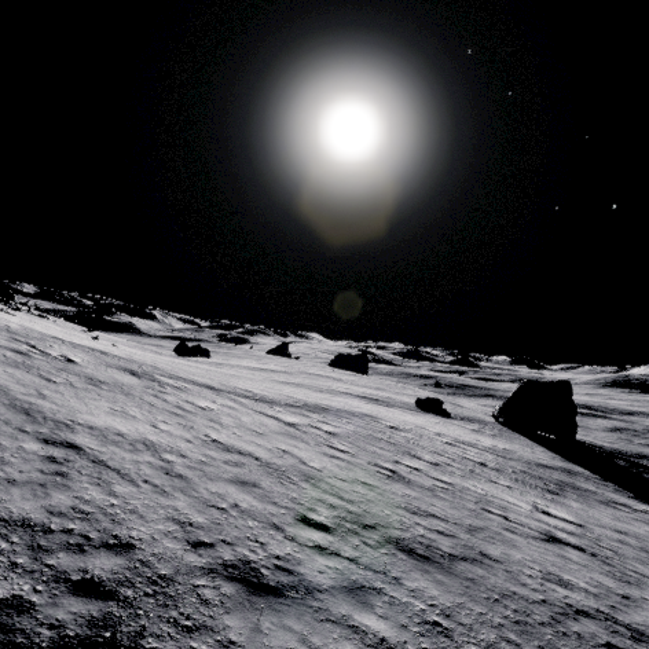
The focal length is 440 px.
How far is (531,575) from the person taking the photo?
9837 millimetres

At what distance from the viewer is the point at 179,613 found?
5847 mm

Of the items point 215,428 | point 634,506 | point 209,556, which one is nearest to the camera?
point 209,556

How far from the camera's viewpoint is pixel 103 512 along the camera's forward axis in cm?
780

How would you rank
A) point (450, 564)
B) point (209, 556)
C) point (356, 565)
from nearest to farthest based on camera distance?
point (209, 556) → point (356, 565) → point (450, 564)

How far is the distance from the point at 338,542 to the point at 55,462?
6047 millimetres

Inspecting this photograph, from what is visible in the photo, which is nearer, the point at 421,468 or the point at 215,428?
the point at 215,428

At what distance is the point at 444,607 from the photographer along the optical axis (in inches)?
299

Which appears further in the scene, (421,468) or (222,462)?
(421,468)

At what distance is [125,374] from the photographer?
1884 cm

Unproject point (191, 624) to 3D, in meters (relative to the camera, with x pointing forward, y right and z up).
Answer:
(5.71, -1.76, -4.05)

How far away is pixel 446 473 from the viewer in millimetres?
17216

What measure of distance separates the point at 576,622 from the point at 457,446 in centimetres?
1687

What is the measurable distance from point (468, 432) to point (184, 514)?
2928 centimetres

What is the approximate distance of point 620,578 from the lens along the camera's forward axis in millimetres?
11102

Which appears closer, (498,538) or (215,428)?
(498,538)

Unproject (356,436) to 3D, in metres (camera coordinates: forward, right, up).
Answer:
(19.50, 1.50, -5.22)

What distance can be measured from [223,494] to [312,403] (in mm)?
17472

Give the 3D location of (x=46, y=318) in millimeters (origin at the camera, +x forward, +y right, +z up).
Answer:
(48820, -29556, 201)

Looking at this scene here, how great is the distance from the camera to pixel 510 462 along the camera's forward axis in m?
24.3

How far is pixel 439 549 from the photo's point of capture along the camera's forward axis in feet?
32.5

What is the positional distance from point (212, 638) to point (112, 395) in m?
11.1

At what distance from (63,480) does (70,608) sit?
139 inches
